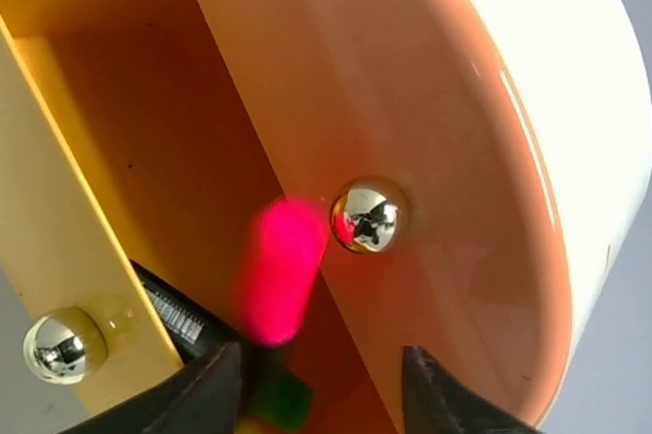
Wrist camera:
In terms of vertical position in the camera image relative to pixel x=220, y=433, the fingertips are further up.
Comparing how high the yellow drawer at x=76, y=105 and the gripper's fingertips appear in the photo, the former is higher.
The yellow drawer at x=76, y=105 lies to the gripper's left.
